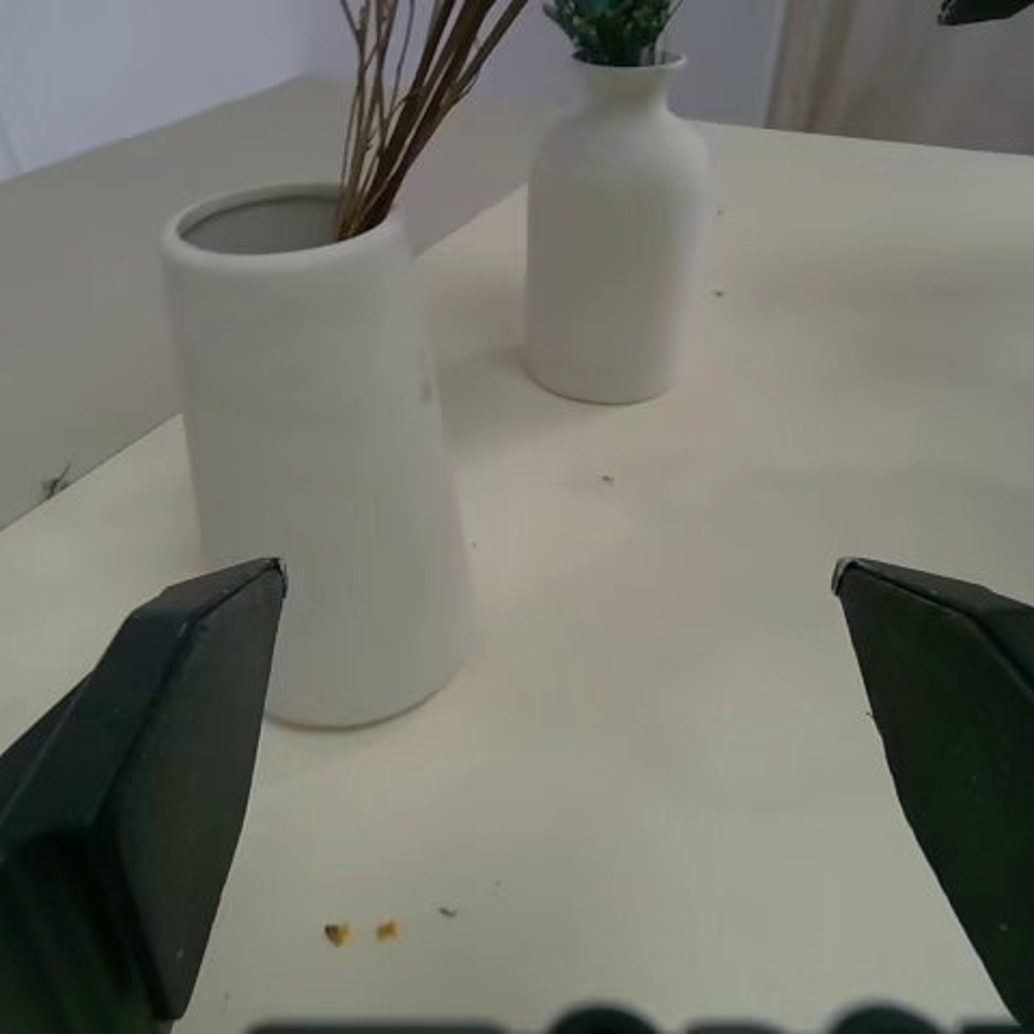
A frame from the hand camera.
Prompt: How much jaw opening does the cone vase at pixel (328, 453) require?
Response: My estimate is 0.065 metres.

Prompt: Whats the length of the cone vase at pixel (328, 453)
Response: It comes to about 0.149 metres.

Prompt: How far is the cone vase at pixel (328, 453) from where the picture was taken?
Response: Estimated at 0.199 metres.

